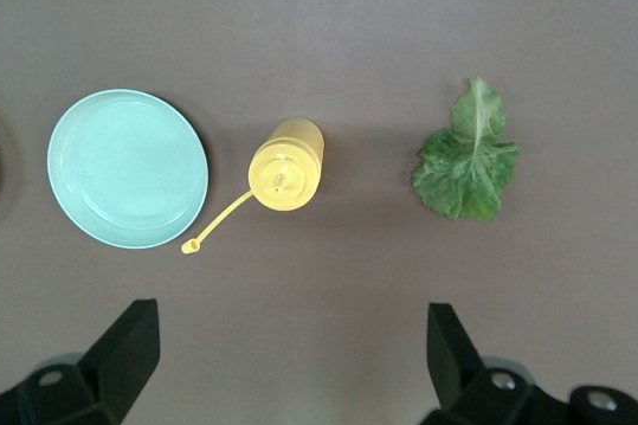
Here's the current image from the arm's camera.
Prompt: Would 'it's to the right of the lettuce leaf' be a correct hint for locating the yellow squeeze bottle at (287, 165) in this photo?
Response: No

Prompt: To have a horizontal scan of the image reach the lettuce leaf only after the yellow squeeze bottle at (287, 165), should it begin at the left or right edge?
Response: Left

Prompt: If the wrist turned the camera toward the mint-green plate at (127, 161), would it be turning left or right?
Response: Left

